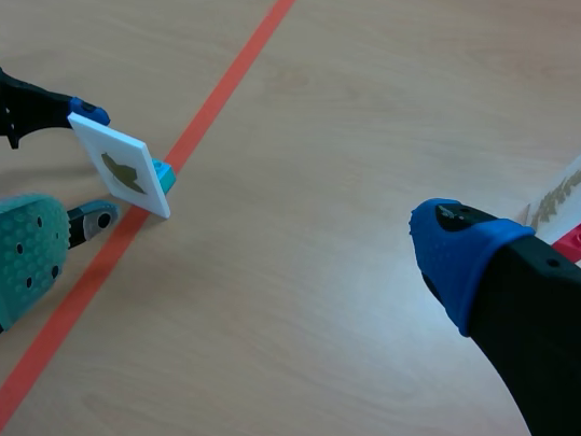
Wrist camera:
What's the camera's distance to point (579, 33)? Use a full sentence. Seen from the camera, point (579, 33) lies at a depth of 46.0 cm.
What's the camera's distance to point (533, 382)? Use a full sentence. Point (533, 382) sits 7.9 cm from the camera.
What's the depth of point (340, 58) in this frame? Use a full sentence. The camera sees point (340, 58) at a depth of 45.0 cm.
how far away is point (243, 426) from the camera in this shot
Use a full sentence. The distance between the camera and point (243, 426) comes out to 28.0 cm.
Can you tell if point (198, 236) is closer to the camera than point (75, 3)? Yes
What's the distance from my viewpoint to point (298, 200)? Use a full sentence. From where the picture was taken, point (298, 200) is about 36.4 cm away.
